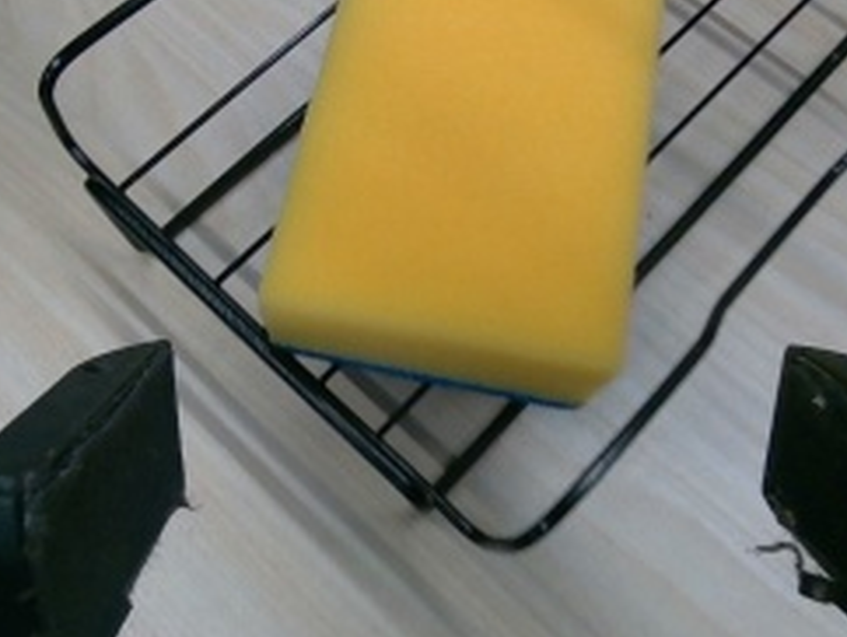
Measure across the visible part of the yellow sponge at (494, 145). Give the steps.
True size ~ 6.9 cm
Endpoints: (304, 124), (642, 163)
Apparent size = sqrt((642 - 304)**2 + (163 - 124)**2) = 340 px
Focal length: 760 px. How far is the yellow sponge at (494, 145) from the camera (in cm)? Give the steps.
Depth = focal length * true size / apparent size = 760 * 6.9 / 340 = 15.4 cm
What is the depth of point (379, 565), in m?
0.191
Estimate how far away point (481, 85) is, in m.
0.157
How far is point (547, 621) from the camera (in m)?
0.188
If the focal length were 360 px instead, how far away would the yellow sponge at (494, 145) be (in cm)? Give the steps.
Depth = focal length * true size / apparent size = 360 * 6.9 / 340 = 7.3 cm
